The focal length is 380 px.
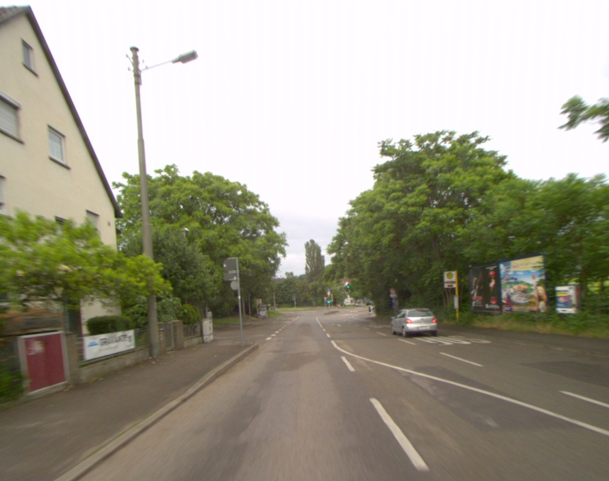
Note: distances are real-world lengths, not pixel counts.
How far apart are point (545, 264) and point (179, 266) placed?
51.4 ft

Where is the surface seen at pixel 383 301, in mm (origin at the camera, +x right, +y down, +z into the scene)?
(10320, 7897, 48355)

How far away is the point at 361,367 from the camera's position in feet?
34.5

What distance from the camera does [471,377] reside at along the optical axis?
28.4 ft

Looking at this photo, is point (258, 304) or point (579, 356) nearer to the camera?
point (579, 356)

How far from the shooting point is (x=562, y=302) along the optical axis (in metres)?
14.3

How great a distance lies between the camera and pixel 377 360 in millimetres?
11910

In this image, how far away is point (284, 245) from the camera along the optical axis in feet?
118

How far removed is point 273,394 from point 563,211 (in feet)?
37.5

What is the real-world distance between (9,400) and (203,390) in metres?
3.34

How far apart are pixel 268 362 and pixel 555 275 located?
1182cm

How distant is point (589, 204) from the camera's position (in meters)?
13.8

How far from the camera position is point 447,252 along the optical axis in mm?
25987

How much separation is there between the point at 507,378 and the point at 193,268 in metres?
14.6

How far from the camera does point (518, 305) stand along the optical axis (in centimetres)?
1748

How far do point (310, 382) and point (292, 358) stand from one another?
14.6 feet

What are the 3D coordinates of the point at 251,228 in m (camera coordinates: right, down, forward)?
(-4.65, -0.88, 34.75)

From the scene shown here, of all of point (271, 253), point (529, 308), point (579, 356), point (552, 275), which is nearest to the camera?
point (579, 356)

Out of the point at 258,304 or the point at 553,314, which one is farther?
the point at 258,304

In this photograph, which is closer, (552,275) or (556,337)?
(556,337)

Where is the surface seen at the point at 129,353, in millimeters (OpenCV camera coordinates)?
(-5129, 3313, 10800)

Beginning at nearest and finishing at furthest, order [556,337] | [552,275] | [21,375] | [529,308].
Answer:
[21,375] < [556,337] < [552,275] < [529,308]

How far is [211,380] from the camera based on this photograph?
8.44 metres
